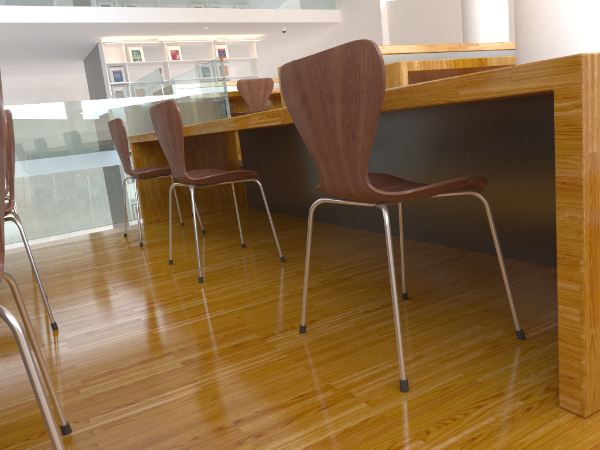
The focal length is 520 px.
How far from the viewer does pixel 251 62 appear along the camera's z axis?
1035cm

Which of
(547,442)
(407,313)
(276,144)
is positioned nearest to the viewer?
(547,442)

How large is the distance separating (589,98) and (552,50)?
1.25 meters

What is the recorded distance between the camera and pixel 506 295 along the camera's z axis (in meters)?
1.51

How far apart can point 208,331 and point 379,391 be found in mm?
599

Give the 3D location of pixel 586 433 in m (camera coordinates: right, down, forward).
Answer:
(0.47, 0.34, 0.85)

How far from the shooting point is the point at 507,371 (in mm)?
1082

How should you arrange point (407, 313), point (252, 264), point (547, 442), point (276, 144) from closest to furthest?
1. point (547, 442)
2. point (407, 313)
3. point (252, 264)
4. point (276, 144)

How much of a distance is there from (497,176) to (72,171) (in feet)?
8.67

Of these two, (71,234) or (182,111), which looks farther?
(71,234)

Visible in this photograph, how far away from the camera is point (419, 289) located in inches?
64.6

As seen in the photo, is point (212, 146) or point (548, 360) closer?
point (548, 360)

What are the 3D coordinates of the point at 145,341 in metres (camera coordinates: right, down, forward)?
(-0.44, 0.33, 1.46)

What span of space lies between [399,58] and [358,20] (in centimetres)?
657

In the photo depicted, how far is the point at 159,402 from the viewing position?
43.9 inches

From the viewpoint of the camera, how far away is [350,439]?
0.91 metres

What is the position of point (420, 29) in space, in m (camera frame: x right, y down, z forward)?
(1.88, -3.04, 8.07)

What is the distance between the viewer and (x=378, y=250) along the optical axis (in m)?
2.18

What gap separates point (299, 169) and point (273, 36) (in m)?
7.93

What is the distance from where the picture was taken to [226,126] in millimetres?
2015

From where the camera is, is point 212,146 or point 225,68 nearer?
point 212,146

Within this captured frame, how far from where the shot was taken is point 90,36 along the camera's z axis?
27.6ft

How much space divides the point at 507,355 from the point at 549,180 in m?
0.76
